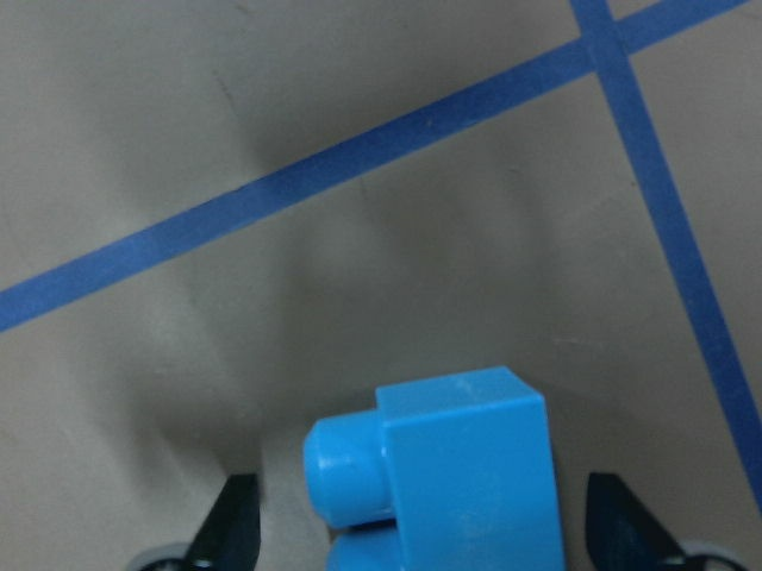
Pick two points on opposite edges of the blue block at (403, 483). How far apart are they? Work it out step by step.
Real span ~ 5.7 cm
Opposite edges: (310, 494), (551, 466)
Span in the image = sqrt((551 - 310)**2 + (494 - 466)**2) = 243 px
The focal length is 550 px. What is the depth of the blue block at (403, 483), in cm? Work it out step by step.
Depth = focal length * real span / span in the image = 550 * 5.7 / 243 = 12.9 cm
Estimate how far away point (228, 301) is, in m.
0.152
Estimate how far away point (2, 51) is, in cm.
14.2
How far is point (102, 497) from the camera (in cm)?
15.4
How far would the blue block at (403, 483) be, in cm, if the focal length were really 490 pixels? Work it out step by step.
Depth = focal length * real span / span in the image = 490 * 5.7 / 243 = 11.5 cm
